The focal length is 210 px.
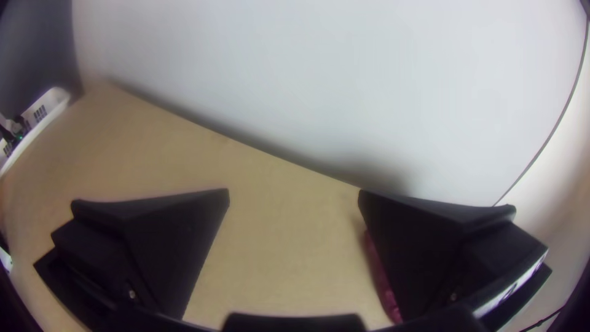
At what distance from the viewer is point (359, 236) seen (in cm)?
35.7

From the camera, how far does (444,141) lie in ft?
1.463

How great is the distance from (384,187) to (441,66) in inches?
15.20

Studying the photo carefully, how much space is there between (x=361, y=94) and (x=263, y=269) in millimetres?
401

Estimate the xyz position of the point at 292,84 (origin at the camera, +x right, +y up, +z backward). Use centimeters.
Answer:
(-0.8, 13.4, -48.8)

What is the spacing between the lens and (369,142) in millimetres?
521

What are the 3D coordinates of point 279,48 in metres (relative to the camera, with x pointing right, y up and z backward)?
(-0.037, 0.209, -0.442)

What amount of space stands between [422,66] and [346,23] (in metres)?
0.183

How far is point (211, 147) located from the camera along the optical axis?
444 mm

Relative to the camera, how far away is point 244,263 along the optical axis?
27.9 centimetres

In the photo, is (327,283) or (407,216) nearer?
(407,216)

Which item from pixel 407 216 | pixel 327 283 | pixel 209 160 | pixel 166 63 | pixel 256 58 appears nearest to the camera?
pixel 407 216

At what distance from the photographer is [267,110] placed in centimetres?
55.4

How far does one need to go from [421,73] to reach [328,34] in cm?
21.7

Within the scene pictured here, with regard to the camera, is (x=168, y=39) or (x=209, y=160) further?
(x=168, y=39)

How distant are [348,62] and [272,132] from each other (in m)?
0.286

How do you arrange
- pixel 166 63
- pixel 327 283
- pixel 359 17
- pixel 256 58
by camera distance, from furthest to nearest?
pixel 166 63 → pixel 256 58 → pixel 359 17 → pixel 327 283

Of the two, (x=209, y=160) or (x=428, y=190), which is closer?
(x=209, y=160)

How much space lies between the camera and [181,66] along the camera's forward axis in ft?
1.767

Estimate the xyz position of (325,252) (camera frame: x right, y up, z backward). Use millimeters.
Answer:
(51, -190, -321)

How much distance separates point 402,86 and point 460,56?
0.160 metres

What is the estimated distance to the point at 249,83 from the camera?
20.35 inches

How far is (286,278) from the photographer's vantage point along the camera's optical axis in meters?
0.276
